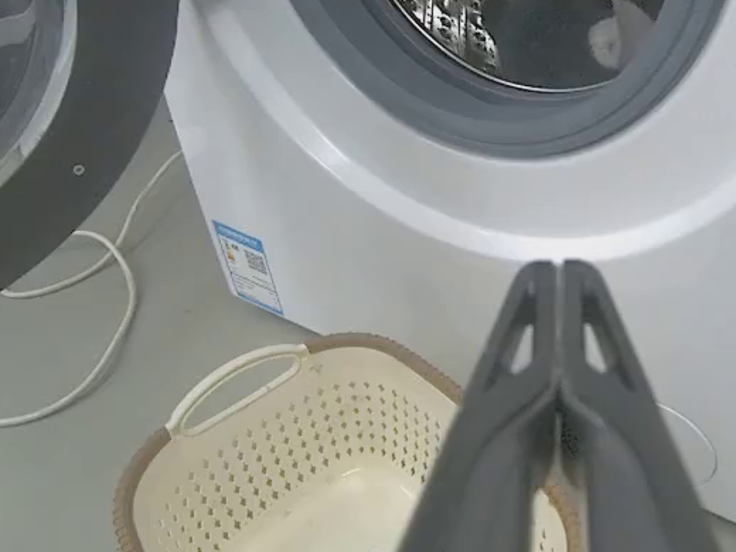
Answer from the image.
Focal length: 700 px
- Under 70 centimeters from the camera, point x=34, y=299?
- No.
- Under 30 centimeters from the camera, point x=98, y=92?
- No.
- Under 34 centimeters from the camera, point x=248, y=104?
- No.
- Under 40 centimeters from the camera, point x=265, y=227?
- No.
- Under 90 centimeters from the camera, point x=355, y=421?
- Yes.
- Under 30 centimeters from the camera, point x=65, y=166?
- No.
